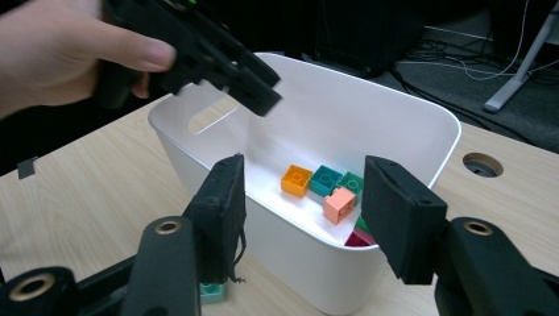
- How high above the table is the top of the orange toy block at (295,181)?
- Its top is 2.8 centimeters up.
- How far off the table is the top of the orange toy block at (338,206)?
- Its top is 3.8 centimeters up.
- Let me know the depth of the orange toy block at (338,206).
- Around 32.3 centimeters.
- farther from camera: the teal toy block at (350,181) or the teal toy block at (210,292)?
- The teal toy block at (350,181).
